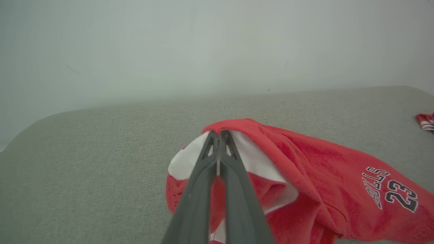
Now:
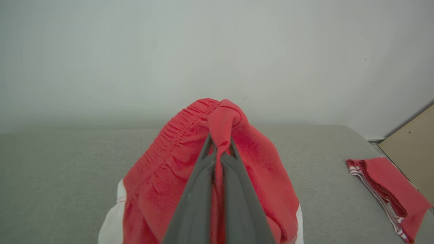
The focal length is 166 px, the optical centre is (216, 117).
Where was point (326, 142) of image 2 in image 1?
[388, 100]
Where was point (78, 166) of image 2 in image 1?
[140, 125]
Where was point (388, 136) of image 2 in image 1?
out of view
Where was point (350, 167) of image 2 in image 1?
[422, 122]
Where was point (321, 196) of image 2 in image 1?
[389, 148]
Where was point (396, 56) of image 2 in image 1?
out of view
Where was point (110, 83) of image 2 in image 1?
[158, 60]
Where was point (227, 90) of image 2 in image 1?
[267, 56]
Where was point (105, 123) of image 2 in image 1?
[156, 102]
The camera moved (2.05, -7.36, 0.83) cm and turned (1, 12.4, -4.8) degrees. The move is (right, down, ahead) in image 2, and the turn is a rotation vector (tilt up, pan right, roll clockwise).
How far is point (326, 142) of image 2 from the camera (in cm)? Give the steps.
Same point in image 1: (388, 100)
Lens distortion: too large to triangulate
Depth by eye ≈ 46.6 cm
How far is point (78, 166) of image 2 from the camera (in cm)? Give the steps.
Same point in image 1: (140, 125)
Lens distortion: small
With the camera's turn undone = (140, 125) rotated by (-1, -12.4, 4.8) degrees = (90, 120)
Disparity in y = 120 − 166 = -46 px
Pixels from centre = 120 − 117 = 3 px
Depth = (focal length × move down − pixels from centre × move ahead) / disparity = (166 × (-7.36) − 3 × 0.83) / (-46) = (-1221.76 − 2.49) / (-46) = -1224.25 / (-46) = 26.6 cm
